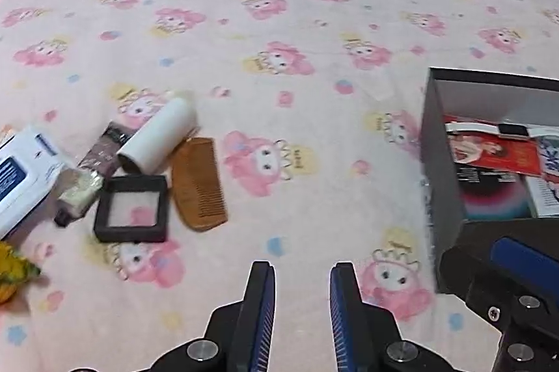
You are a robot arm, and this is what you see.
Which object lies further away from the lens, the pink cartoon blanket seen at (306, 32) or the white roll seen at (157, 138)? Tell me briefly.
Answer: Looks like the pink cartoon blanket.
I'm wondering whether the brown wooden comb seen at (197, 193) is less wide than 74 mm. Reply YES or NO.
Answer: YES
